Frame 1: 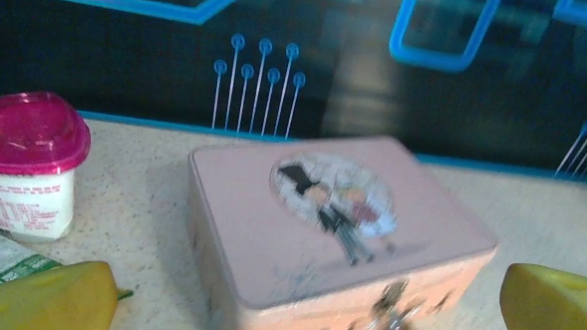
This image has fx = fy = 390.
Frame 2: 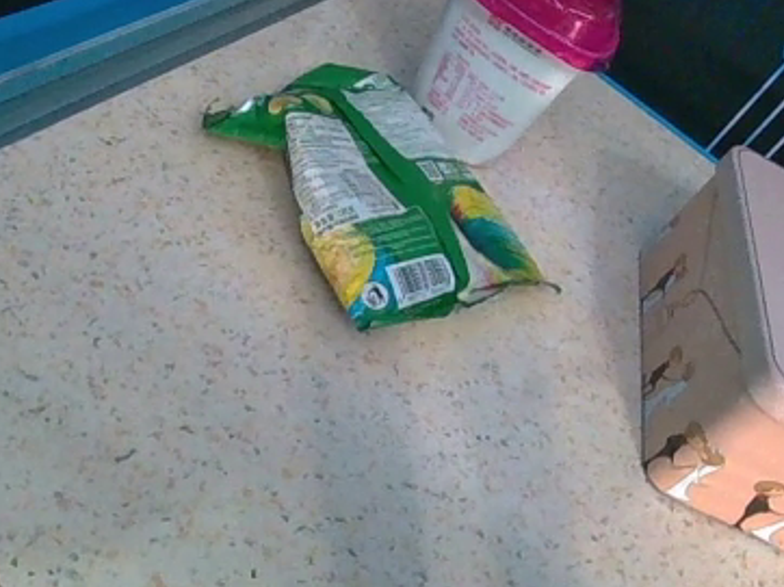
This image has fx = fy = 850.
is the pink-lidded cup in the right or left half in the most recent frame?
right
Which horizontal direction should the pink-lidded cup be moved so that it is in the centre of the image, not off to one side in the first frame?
right
